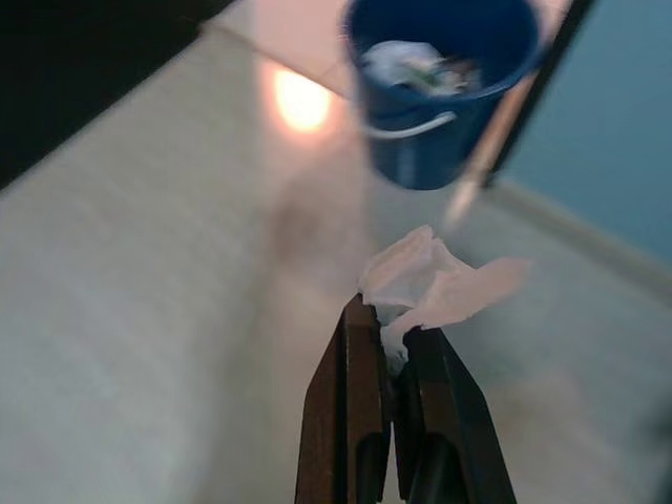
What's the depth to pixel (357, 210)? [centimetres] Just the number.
81.9
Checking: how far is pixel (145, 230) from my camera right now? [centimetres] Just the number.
83.6
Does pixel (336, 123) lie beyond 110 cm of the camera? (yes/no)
No
